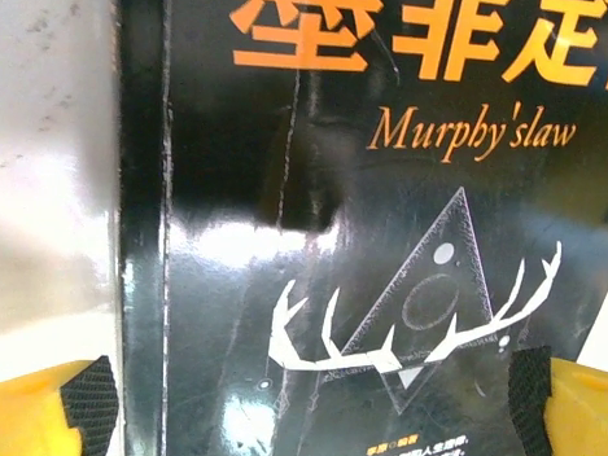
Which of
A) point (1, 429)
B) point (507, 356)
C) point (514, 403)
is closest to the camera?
point (1, 429)

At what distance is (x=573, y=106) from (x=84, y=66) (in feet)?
0.36

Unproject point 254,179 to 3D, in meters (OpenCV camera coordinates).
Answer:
(-0.009, -0.009, 0.095)

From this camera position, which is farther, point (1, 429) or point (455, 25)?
point (455, 25)

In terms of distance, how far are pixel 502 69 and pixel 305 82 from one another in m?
0.05

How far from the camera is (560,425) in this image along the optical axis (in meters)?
0.08

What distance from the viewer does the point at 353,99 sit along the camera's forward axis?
0.312 ft

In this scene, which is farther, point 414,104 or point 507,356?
point 507,356

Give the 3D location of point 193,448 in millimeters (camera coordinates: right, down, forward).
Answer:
(-26, 52, 124)

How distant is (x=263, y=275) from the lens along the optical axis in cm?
10.7

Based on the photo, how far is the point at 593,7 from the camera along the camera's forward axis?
0.11 m

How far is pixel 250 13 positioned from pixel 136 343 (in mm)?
69

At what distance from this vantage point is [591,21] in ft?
0.36

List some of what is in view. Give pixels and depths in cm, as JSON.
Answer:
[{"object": "white antler drawing", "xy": [386, 360], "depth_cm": 13.7}]

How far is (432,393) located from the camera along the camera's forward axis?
0.15 m

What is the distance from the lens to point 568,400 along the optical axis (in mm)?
76

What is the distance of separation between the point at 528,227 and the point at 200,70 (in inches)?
3.81

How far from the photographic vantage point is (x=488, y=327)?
14.9cm
